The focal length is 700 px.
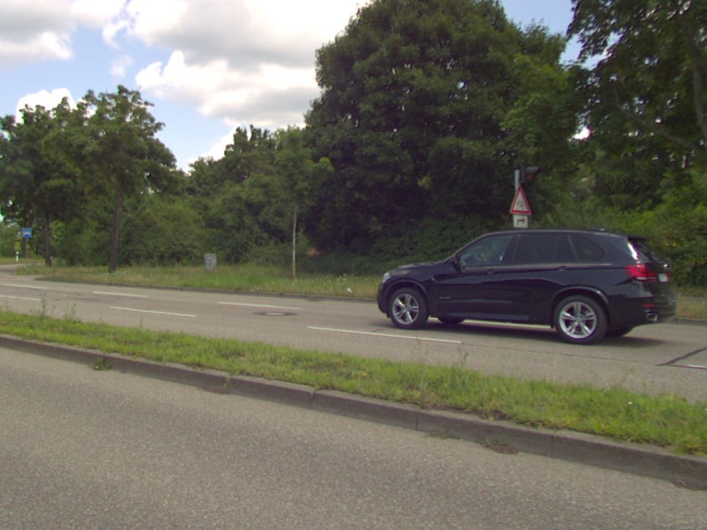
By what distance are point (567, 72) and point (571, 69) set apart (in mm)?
1661

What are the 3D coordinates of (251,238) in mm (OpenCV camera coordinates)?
(-5403, -1378, 36400)

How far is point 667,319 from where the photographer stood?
1038cm

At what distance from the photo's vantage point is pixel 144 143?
99.5 ft

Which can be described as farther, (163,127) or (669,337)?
(163,127)

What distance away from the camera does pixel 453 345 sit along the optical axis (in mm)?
10567

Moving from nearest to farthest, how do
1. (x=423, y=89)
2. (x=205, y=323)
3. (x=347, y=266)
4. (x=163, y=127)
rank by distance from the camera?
(x=205, y=323)
(x=423, y=89)
(x=347, y=266)
(x=163, y=127)

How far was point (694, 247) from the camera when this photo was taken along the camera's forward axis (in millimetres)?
10329

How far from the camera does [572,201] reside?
93.0 ft

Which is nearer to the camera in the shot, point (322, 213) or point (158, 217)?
point (322, 213)

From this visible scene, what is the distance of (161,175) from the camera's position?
34.8 m

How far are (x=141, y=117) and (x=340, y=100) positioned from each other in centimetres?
930

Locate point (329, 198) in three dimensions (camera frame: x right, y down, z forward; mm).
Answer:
(-1047, -2665, 28574)

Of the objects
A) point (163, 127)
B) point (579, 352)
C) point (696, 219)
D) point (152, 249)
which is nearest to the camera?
point (579, 352)

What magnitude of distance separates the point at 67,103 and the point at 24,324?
24.4m

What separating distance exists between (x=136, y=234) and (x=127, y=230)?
0.54m

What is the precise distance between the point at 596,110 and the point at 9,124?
130 feet

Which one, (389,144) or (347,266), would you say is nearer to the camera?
(389,144)

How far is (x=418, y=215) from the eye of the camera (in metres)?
30.6

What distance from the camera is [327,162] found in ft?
77.1

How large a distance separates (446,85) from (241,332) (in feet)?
55.5

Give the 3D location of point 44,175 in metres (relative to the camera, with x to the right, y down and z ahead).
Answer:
(-22.10, -6.17, 47.64)

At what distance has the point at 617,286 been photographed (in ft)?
35.1
